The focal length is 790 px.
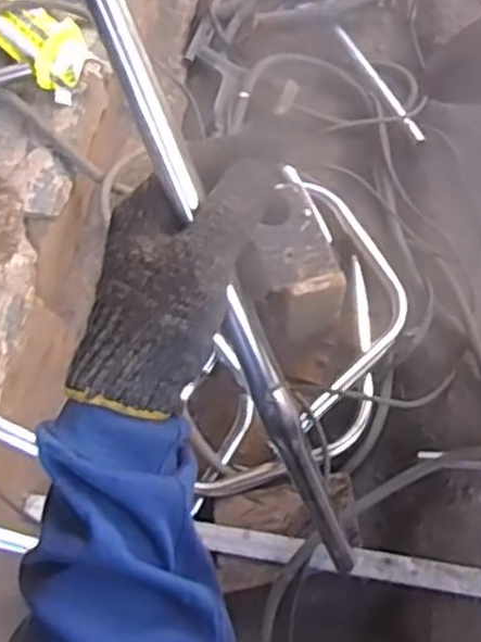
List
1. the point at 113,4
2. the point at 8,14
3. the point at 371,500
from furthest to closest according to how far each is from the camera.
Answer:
1. the point at 8,14
2. the point at 371,500
3. the point at 113,4

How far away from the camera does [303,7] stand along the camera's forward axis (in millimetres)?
1149

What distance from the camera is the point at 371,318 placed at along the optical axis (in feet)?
3.036

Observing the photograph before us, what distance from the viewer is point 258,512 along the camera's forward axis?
85.8 centimetres

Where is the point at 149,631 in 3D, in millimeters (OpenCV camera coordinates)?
(-38, 134, 370)

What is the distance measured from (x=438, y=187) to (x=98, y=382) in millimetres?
727

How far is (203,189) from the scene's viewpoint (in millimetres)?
393

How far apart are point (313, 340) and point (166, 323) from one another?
575 millimetres

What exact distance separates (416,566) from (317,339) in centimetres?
27.1

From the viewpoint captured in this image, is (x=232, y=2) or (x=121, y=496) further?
(x=232, y=2)

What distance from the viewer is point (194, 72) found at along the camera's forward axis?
1158 millimetres

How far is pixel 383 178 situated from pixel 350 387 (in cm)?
29.8

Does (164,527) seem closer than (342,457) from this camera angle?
Yes

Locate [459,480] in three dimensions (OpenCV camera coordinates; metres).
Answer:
(0.227, 0.164, 0.822)

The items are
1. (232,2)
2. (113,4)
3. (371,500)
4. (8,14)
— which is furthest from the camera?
(232,2)

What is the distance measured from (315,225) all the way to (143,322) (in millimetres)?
549

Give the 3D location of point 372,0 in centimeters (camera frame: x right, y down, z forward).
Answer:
(20.2, -49.0, 114.2)

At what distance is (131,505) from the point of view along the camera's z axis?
14.76 inches

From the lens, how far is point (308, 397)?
87.2 centimetres

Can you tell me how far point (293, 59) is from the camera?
1103 mm

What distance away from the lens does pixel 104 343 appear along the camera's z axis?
37.8cm

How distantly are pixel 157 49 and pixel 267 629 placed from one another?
0.776 meters
